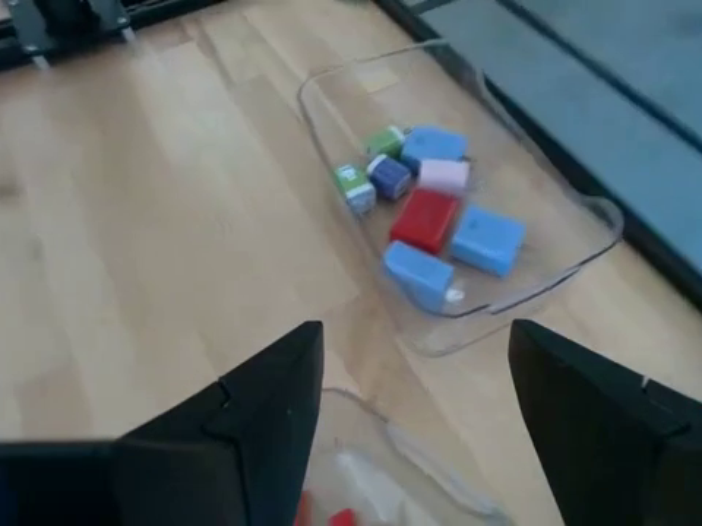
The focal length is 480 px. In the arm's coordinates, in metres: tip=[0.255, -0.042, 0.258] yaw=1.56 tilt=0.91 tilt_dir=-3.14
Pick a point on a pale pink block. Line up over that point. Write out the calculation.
Pale pink block: at (443, 174)
Where the gripper would land: (397, 485)
Gap right in the image ~ 0.046 m
Gap up in the image ~ 0.262 m
Image right, in the arm's axes = (cos(yaw), sin(yaw)) = (cos(1.56), sin(1.56)) = (0.011, 1.000)
Image up, in the arm's axes = (-sin(yaw), cos(yaw)) = (-1.000, 0.011)
Move = gap right * image right + gap up * image up = 0.046 * (0.011, 1.000) + 0.262 * (-1.000, 0.011) = (-0.261, 0.049) m
Target = tip + move = (0.255, -0.042) + (-0.261, 0.049) = (-0.006, 0.007) m
Distance to move = sqrt((-0.261)**2 + 0.049**2) = 0.266 m
Lined up before the move (within 0.02 m)? 0.266 >= 0.02, so no
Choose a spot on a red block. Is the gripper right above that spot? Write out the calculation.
Red block: at (420, 227)
Where the gripper would land: (397, 485)
Gap right in the image ~ 0.023 m
Gap up in the image ~ 0.208 m
Image right, in the arm's axes = (cos(yaw), sin(yaw)) = (cos(1.56), sin(1.56)) = (0.011, 1.000)
Image up, in the arm's axes = (-sin(yaw), cos(yaw)) = (-1.000, 0.011)
Move = gap right * image right + gap up * image up = 0.023 * (0.011, 1.000) + 0.208 * (-1.000, 0.011) = (-0.208, 0.025) m
Target = tip + move = (0.255, -0.042) + (-0.208, 0.025) = (0.047, -0.017) m
Distance to move = sqrt((-0.208)**2 + 0.025**2) = 0.209 m
Lined up (within 0.02 m)? 0.209 >= 0.02, so no
